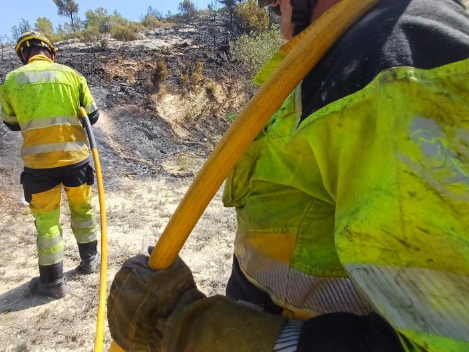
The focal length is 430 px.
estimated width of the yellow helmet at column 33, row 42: 0.2m.
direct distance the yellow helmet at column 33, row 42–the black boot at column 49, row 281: 1.7m.
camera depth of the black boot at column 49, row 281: 2.8m.
